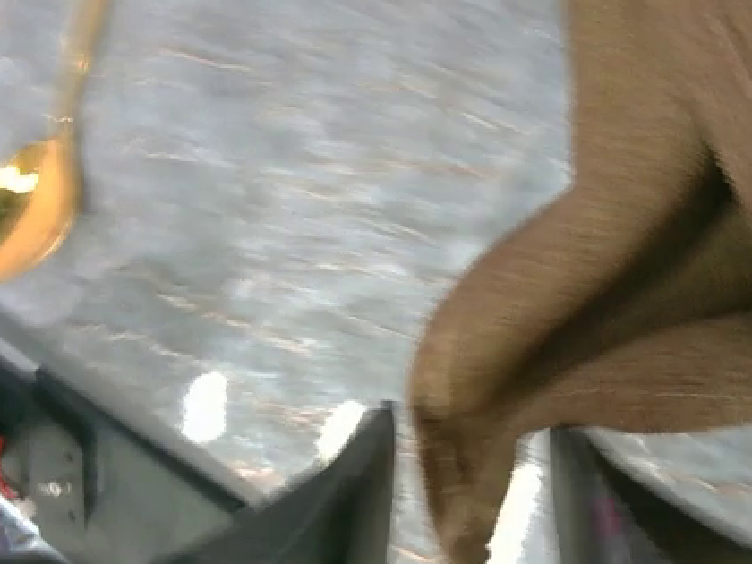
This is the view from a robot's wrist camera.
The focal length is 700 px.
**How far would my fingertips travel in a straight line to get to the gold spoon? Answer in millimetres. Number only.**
228

